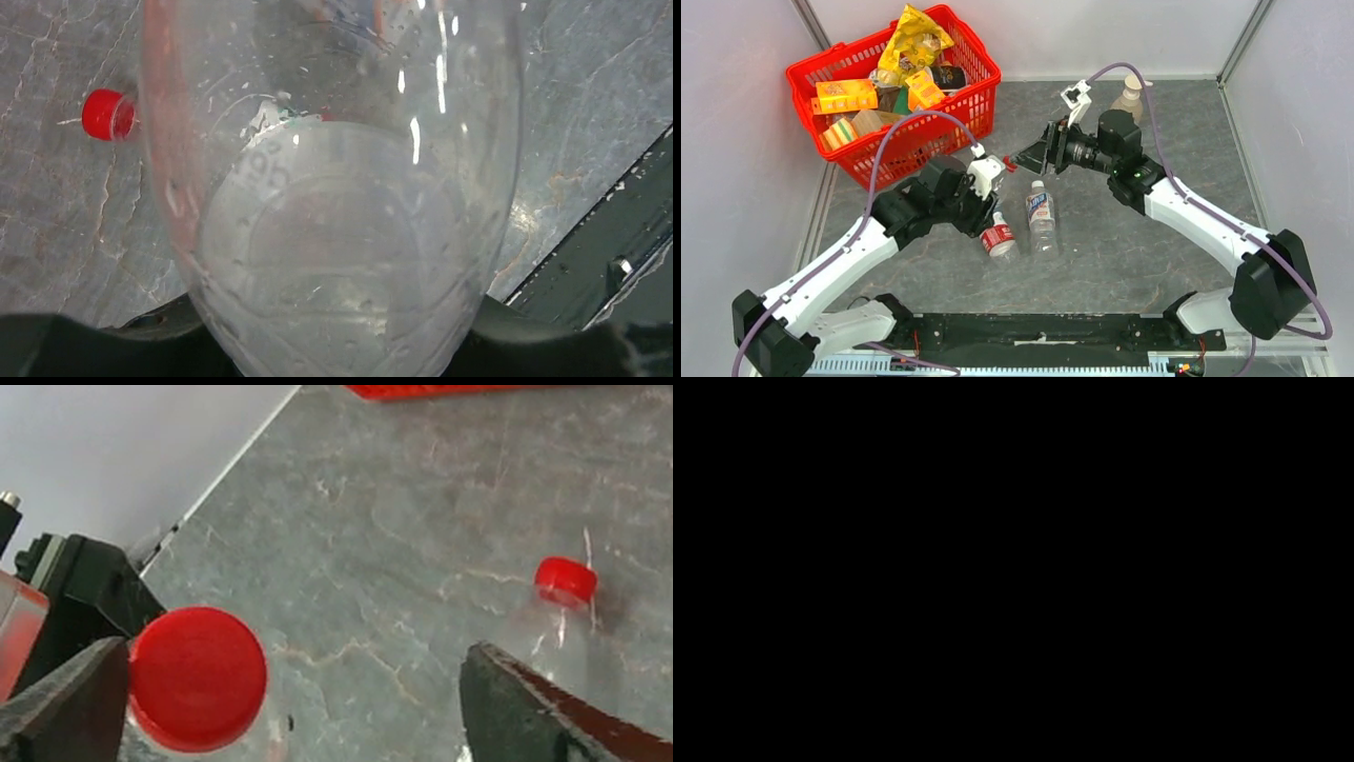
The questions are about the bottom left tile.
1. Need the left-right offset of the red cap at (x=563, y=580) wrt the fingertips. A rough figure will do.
right: 6 inches
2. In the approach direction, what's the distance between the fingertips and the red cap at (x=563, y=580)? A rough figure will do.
6 inches
